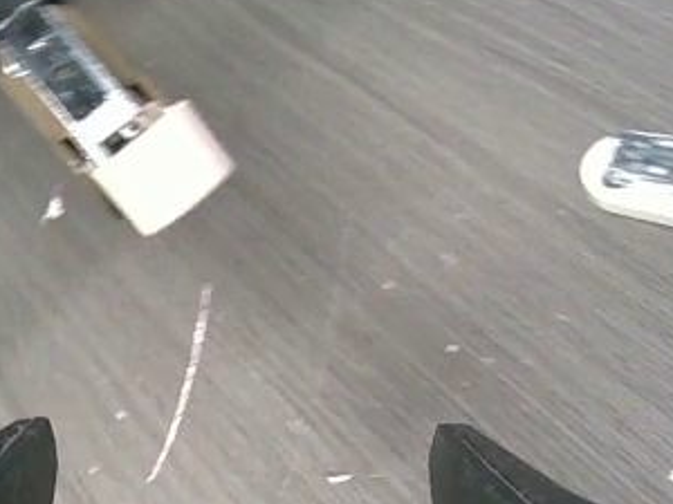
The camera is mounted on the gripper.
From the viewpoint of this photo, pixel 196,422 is 31.7 centimetres away.
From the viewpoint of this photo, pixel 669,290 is 28.6 centimetres away.
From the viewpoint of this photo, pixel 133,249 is 36.6 centimetres away.
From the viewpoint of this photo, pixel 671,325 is 28.0 centimetres away.
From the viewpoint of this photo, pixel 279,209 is 35.0 centimetres away.
